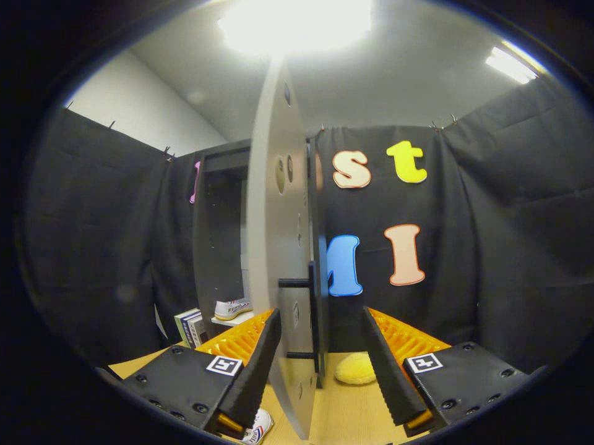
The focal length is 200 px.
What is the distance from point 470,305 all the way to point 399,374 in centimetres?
95.6

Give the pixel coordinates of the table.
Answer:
(349, 411)

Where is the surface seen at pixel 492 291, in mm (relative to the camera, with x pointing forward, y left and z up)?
(489, -788, -323)

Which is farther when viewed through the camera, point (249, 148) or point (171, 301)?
point (171, 301)

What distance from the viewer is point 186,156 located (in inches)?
47.57

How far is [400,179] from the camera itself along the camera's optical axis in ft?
2.803

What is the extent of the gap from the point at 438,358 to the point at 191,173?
4.522 feet

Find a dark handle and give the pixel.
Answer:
(314, 319)

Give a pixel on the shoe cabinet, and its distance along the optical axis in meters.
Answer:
(219, 235), 0.688 meters

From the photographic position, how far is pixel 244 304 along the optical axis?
2.052ft

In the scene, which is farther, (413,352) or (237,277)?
(237,277)

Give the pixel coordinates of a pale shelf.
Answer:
(232, 322)

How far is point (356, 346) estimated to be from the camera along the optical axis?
736mm

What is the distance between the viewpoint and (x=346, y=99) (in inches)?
68.11

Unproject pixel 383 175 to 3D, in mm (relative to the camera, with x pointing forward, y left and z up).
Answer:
(884, -408, 266)

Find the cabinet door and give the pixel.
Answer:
(280, 247)

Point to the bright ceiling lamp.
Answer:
[293, 21]

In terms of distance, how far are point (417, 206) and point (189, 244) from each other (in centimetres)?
119.1

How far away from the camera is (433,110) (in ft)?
4.991

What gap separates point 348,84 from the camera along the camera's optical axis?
1506 mm

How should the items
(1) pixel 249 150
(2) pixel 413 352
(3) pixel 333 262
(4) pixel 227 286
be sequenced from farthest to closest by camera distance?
(3) pixel 333 262
(4) pixel 227 286
(1) pixel 249 150
(2) pixel 413 352

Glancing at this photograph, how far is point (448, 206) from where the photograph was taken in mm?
726

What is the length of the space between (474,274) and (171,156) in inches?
81.95
